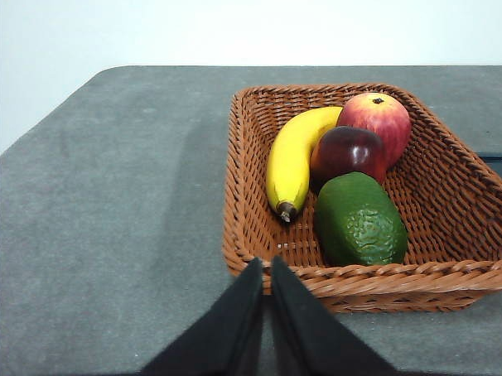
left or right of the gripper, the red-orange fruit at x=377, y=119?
Right.
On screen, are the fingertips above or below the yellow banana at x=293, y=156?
Below.
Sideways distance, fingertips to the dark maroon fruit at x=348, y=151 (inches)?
2.5 inches to the right.
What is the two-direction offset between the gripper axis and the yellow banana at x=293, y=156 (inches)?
0.9 inches to the right, 1.0 inches down.
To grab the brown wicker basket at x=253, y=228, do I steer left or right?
Left.
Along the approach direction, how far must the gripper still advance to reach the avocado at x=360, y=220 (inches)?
4.2 inches.
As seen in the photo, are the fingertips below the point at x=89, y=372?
No.
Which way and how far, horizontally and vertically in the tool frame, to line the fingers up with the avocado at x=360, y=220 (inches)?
2.3 inches to the right, 1.5 inches down.
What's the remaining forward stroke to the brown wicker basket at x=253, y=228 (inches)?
4.7 inches.
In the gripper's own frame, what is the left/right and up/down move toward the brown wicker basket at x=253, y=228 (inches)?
0.4 inches to the left, 1.9 inches down.
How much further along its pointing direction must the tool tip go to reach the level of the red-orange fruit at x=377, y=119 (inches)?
9.0 inches.
